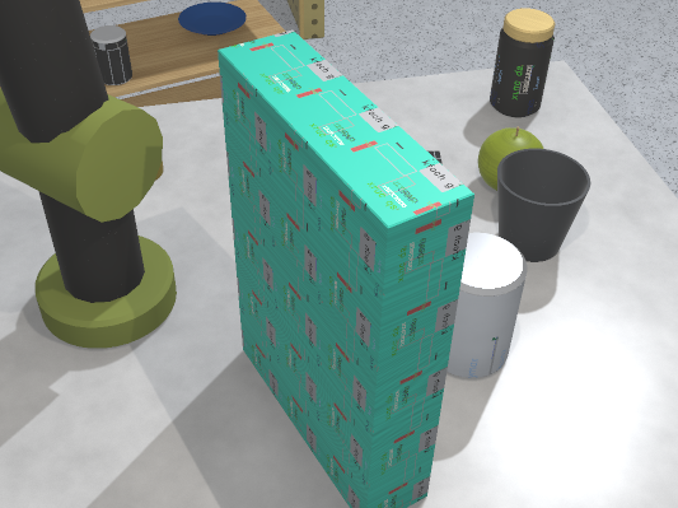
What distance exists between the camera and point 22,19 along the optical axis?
0.570 m

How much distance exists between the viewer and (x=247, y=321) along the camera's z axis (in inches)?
28.82

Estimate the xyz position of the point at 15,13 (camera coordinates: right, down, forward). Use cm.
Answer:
(-20.8, -15.5, 56.6)

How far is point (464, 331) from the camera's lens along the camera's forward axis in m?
0.714

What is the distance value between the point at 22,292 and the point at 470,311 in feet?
1.378

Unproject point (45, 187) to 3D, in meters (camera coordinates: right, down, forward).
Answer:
(-0.223, -0.050, 0.669)

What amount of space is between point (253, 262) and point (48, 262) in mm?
245

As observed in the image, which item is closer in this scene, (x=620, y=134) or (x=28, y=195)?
(x=28, y=195)

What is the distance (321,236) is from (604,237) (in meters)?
0.466

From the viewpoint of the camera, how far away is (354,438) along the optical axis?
0.601m

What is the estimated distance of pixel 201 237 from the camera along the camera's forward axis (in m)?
0.884

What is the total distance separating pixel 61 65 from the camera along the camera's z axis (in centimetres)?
60.5

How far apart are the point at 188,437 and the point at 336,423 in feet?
0.490

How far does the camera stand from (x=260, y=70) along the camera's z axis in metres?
0.553

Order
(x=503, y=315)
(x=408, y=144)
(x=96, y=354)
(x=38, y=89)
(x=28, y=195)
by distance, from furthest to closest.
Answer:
1. (x=28, y=195)
2. (x=96, y=354)
3. (x=503, y=315)
4. (x=38, y=89)
5. (x=408, y=144)

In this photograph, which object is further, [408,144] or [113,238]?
[113,238]

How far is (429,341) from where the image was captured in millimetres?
535
